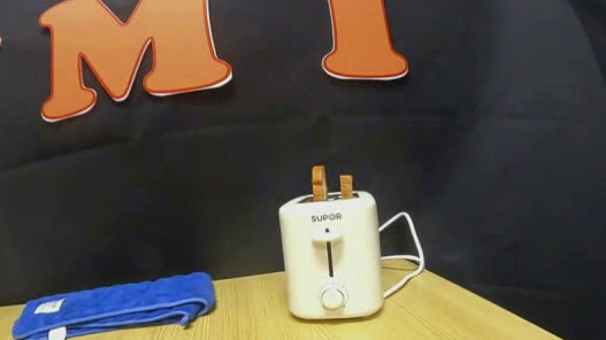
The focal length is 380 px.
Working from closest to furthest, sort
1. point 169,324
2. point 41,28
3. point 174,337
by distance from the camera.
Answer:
point 174,337 → point 169,324 → point 41,28

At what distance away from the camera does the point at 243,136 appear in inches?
26.22

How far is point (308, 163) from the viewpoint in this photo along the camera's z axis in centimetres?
68.0

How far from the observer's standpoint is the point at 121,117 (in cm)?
64.1

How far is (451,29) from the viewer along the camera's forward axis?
684 millimetres

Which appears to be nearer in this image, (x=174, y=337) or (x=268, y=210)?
(x=174, y=337)

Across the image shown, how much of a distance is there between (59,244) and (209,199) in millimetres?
331

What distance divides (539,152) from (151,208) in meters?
0.735

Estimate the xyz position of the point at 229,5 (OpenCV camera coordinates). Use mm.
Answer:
(-126, -383, 660)

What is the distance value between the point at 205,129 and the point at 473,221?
0.543 meters

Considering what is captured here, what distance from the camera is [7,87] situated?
60.2 centimetres

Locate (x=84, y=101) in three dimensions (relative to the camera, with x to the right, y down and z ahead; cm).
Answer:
(-41.1, -18.2, 63.0)

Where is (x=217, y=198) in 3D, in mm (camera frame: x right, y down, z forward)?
(-154, 56, 661)

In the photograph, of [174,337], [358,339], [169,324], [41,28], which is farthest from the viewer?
[41,28]

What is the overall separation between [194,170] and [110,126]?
19.5 centimetres

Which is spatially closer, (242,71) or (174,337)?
(174,337)

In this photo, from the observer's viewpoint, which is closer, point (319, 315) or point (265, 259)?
point (319, 315)

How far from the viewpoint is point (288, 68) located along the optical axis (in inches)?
26.47

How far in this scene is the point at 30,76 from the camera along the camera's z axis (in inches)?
24.06

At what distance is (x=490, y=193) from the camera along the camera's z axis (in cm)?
65.4

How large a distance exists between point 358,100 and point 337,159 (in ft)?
0.439

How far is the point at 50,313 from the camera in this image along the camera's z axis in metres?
0.462

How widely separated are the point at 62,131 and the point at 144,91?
18.6 centimetres
